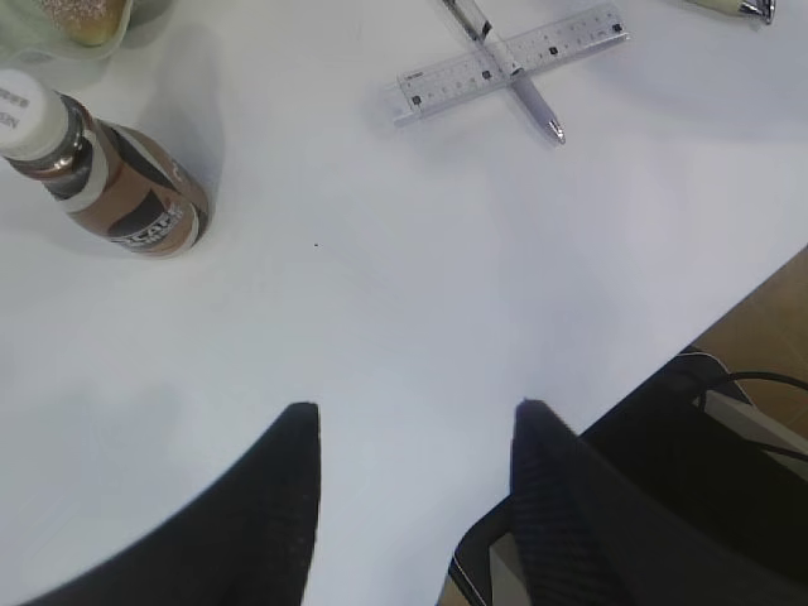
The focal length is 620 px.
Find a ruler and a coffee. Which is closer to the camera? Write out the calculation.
Ruler: pixel (553, 46), depth ≈ 41.5 cm
Coffee: pixel (115, 190), depth ≈ 28.9 cm
Compare the depths: 28.9 < 41.5
Closer: coffee
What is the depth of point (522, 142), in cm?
40.5
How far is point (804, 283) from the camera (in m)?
1.106
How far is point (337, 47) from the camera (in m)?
0.413
